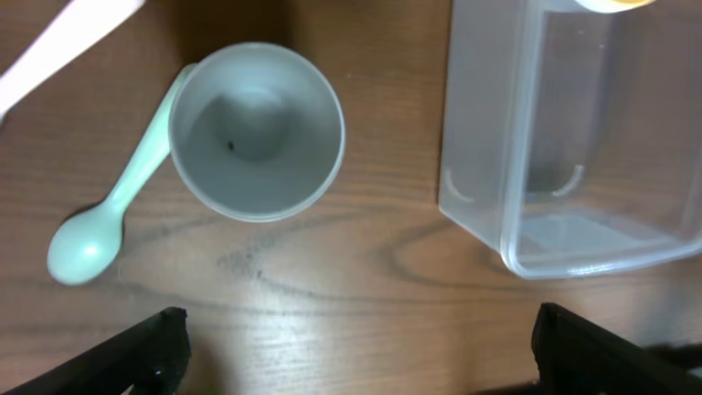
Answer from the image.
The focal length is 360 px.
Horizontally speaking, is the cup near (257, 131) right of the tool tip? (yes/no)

no

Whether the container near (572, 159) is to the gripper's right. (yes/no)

yes

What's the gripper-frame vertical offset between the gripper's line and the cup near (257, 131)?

9 mm up

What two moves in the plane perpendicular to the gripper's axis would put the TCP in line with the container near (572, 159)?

203 mm right, 40 mm down

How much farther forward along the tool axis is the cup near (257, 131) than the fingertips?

157 mm

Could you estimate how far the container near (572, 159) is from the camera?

329 mm

